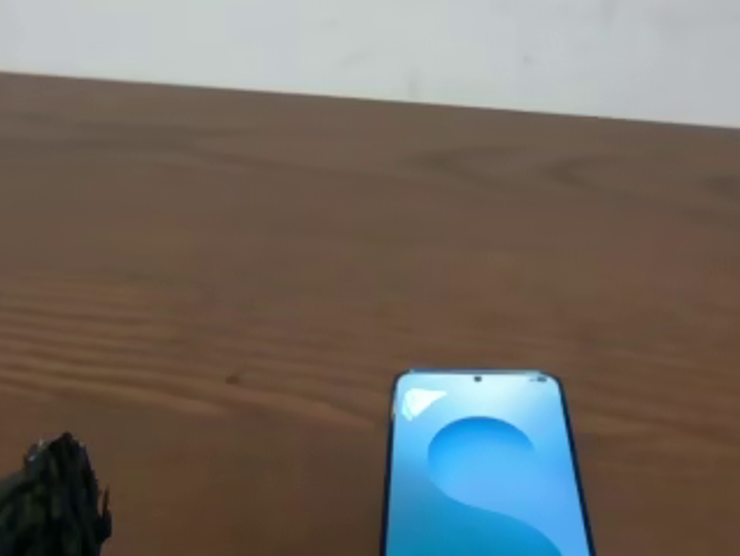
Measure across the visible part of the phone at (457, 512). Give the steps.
True size ≈ 7.4 cm
Edge pixels: (385, 512), (585, 512)
Apparent size = 585 − 385 = 200 px
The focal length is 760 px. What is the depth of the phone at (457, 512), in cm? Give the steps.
Distance = focal length × true size ÷ apparent size = 760 × 7.4 ÷ 200 = 28.1 cm
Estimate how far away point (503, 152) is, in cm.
55.2
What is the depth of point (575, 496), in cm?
28.7
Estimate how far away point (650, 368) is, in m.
0.364
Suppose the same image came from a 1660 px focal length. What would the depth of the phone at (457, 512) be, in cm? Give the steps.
Distance = focal length × true size ÷ apparent size = 1660 × 7.4 ÷ 200 = 61.4 cm
